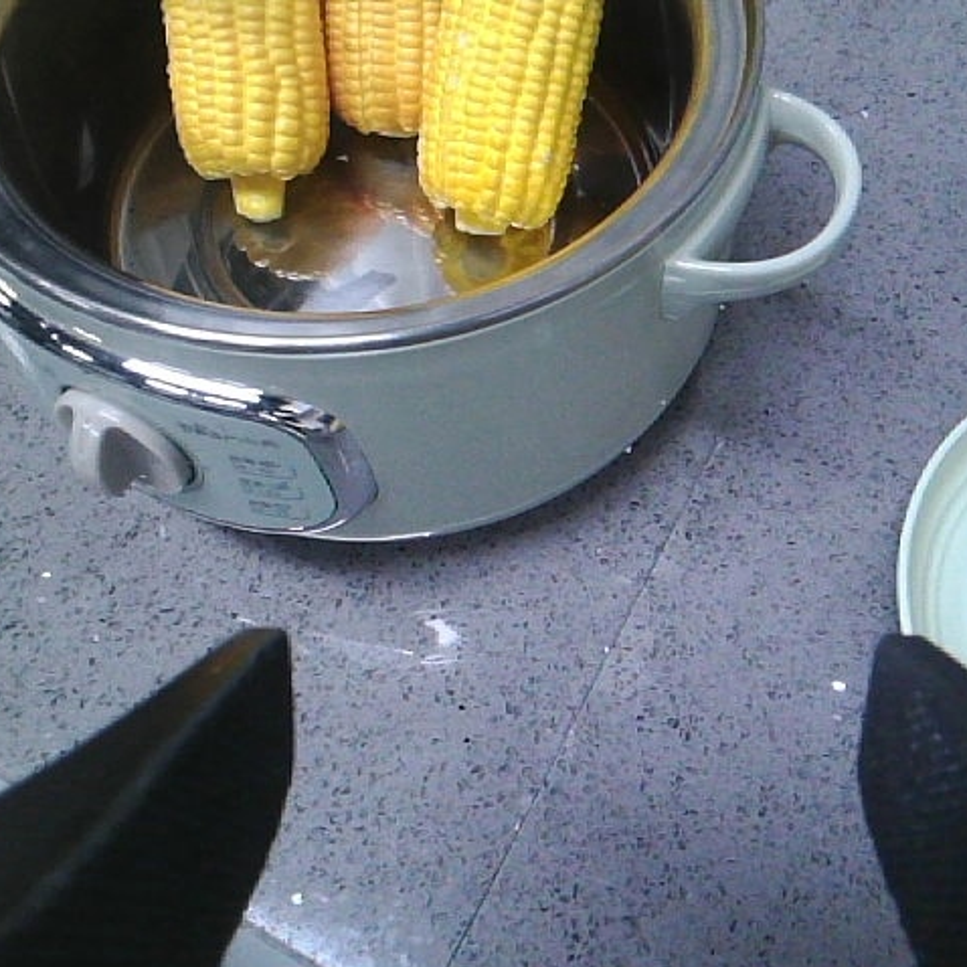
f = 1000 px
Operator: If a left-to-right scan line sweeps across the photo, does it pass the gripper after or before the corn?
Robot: after
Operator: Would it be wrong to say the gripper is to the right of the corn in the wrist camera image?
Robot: no
